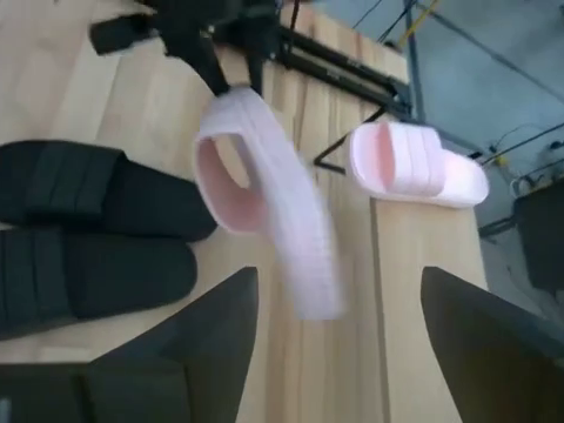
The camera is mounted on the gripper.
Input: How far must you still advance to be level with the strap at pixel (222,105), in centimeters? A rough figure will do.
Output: 21 cm from the fingertips.
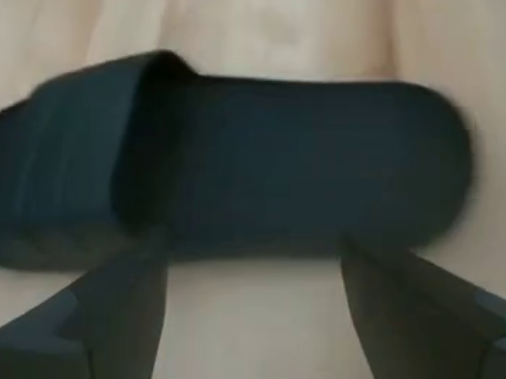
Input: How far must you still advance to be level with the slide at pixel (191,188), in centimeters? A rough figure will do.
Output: 9 cm from the fingertips.
